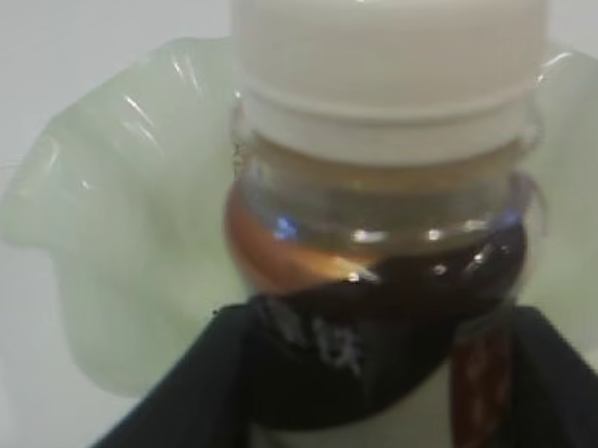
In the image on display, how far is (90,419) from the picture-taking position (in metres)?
0.250

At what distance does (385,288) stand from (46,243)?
0.175m

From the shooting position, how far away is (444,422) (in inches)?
3.46

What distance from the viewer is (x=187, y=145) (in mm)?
313

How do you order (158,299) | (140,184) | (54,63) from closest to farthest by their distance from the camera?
(158,299) < (140,184) < (54,63)

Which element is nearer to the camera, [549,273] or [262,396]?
[262,396]

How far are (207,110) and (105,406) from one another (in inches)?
4.77

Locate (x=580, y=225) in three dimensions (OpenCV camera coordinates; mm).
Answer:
(100, 1, 282)

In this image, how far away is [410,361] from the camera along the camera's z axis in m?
0.084

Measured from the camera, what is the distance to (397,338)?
83mm

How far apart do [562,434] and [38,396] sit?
0.671 ft

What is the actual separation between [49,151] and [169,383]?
192 millimetres

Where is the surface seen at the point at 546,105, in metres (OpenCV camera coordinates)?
(0.097, -0.046, 0.309)

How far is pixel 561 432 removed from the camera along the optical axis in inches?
3.46

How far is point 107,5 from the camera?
51.4 cm

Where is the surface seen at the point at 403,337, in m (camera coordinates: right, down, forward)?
(0.011, 0.011, 0.083)

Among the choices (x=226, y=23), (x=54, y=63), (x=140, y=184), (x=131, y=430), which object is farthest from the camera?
(x=226, y=23)

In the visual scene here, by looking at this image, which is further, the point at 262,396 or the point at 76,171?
the point at 76,171

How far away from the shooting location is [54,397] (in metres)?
0.258

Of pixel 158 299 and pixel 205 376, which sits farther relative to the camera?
pixel 158 299

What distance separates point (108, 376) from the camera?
209 mm

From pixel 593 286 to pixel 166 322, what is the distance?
137mm
